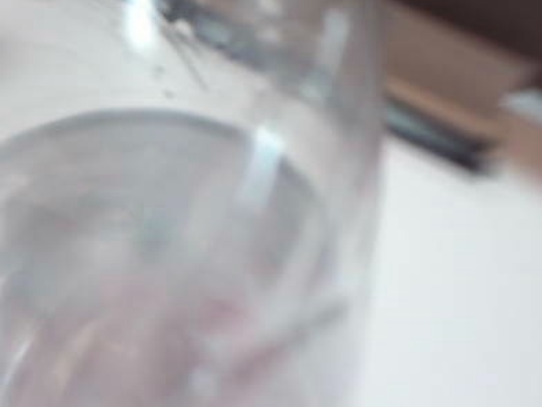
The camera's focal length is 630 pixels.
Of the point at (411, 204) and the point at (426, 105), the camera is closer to the point at (411, 204).
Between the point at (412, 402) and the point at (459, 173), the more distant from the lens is the point at (459, 173).
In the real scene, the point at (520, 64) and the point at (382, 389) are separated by 12.0 inches, point to point.
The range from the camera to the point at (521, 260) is 15.6 inches.
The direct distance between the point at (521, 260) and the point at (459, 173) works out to 3.1 inches.
